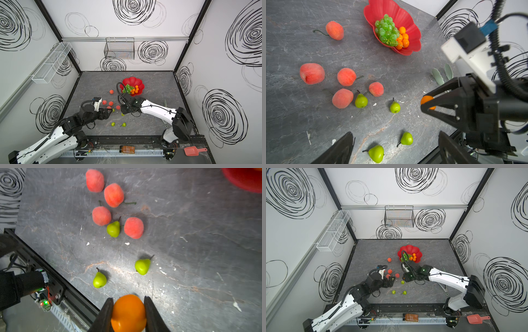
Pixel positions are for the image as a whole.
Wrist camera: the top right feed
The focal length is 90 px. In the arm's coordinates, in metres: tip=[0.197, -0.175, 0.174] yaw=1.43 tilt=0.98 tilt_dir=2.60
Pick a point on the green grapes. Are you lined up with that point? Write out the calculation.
Green grapes: pixel (386, 29)
Going straight down, the gripper lands at: (360, 129)
Offset right in the picture ≈ 0.029 m
Offset up in the picture ≈ 0.277 m
Picture right, in the arm's axes = (cos(yaw), sin(yaw)) = (cos(1.43), sin(1.43)) = (0.140, 0.990)
Picture up, in the arm's axes = (-sin(yaw), cos(yaw)) = (-0.990, 0.140)
Move = offset right × picture right + offset up × picture up = 0.029 × (0.140, 0.990) + 0.277 × (-0.990, 0.140) = (-0.270, 0.067) m
Target = tip + move = (0.197, -0.175) + (-0.270, 0.067) = (-0.073, -0.108) m
Distance to move = √((-0.270)² + 0.067²) = 0.278 m
Lined up (within 0.02 m)? 0.278 ≥ 0.02, so no
